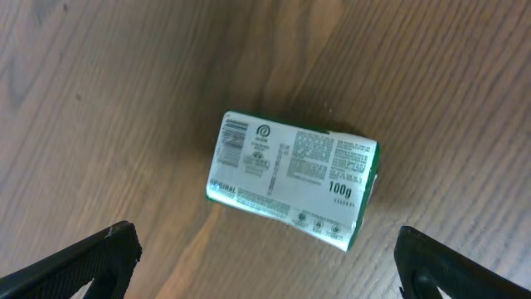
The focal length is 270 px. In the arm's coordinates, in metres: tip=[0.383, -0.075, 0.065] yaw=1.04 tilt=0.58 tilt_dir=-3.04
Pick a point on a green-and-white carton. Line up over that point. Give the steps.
Green-and-white carton: pixel (294, 173)
Where the gripper would land: (295, 219)
Offset right in the picture: about -0.001 m
Offset up in the picture: about 0.024 m
Picture right, in the arm's axes = (cos(yaw), sin(yaw)) = (cos(1.04), sin(1.04)) = (0.506, 0.862)
Picture up, in the arm's axes = (-sin(yaw), cos(yaw)) = (-0.862, 0.506)
Move = offset right * picture right + offset up * picture up = -0.001 * (0.506, 0.862) + 0.024 * (-0.862, 0.506) = (-0.021, 0.011) m
New position = tip + move = (0.383, -0.075) + (-0.021, 0.011) = (0.362, -0.064) m
Distance to move = sqrt((-0.021)^2 + 0.011^2) = 0.024 m
Lined up before moving (within 0.02 m)? 0.024 >= 0.02, so no
